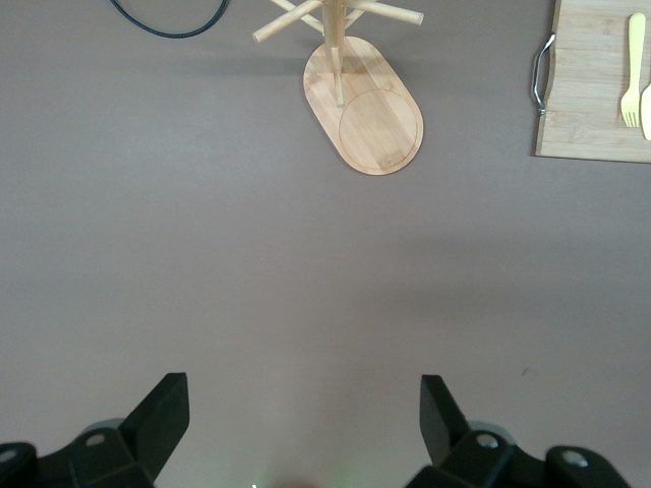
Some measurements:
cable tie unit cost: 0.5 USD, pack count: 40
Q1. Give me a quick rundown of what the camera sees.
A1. A plain grey surface with a wooden stand with pegs near the top centre and a wooden board at the top right holding pale utensils, one of them a fork. A dark loop of cable or cord shows at the top left. Two black gripper fingers poke in from the bottom corners.

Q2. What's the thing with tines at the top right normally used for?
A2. It's a fork, used for picking up and eating food.

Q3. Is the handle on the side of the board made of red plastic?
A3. No, it's silver-coloured metal.

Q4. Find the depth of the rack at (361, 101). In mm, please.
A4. 596 mm from the camera.

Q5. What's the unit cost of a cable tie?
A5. 0.5 USD

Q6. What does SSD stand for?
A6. Solid-state drive

